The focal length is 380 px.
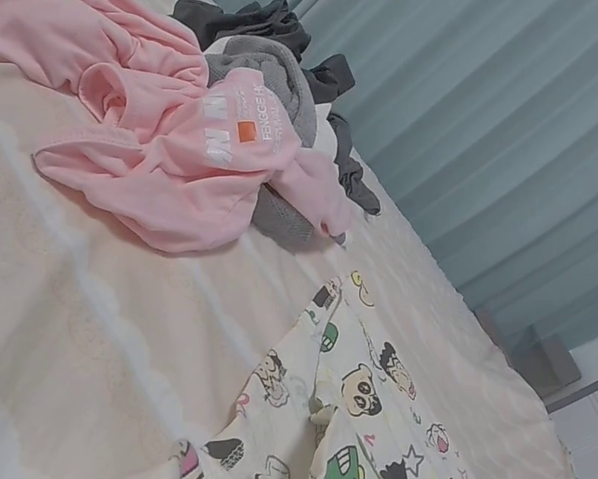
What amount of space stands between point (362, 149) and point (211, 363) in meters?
1.46

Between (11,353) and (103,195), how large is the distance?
0.337ft

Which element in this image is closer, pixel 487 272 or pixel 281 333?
pixel 281 333

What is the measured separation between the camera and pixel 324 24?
4.820ft

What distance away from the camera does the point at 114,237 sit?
0.645ft

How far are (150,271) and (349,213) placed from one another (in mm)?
287

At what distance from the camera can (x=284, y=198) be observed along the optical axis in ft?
1.09

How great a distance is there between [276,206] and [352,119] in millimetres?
1304

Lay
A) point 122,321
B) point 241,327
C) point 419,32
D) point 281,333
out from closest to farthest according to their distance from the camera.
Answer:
point 122,321
point 241,327
point 281,333
point 419,32

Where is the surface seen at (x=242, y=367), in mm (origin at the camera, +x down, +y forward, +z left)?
(73, 213, 30)

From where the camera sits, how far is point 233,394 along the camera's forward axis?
0.19 m

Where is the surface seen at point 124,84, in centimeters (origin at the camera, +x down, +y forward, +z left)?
(-11.3, 24.6, 11.3)

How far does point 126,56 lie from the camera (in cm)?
27.7

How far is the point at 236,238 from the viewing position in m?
0.28

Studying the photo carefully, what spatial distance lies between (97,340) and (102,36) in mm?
230

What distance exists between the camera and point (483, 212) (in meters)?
1.53

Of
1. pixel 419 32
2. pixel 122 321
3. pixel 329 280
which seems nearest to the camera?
pixel 122 321

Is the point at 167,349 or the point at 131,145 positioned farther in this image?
the point at 131,145

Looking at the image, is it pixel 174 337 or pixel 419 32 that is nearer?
pixel 174 337

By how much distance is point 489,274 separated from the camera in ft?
5.28

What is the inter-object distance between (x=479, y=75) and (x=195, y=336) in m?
1.55

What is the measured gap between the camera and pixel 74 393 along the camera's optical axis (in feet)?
0.40

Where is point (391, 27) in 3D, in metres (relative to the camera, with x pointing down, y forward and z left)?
(-0.780, 1.430, -0.376)
